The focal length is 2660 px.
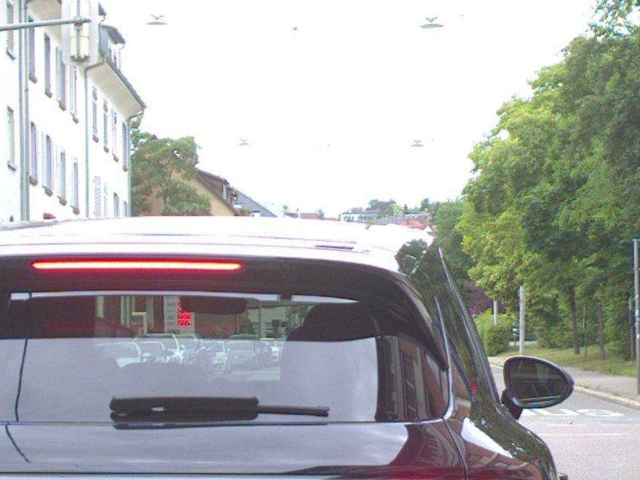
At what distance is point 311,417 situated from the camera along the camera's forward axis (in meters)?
5.36

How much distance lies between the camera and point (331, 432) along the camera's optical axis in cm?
539

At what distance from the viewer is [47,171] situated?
254ft

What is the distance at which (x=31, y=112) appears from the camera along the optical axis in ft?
244

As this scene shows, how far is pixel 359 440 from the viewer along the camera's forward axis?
524cm

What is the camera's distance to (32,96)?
2954 inches

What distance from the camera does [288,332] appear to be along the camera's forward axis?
210 inches

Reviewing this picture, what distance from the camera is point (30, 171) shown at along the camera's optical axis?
74.3 m

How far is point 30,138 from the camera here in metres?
74.5

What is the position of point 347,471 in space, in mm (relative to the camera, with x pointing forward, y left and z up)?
(5319, -55, -458)
